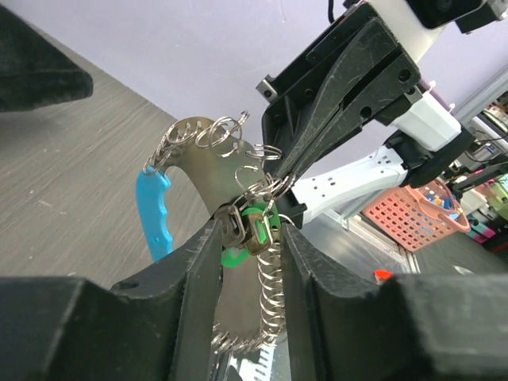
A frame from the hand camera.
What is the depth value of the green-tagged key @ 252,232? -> 6.9 inches.
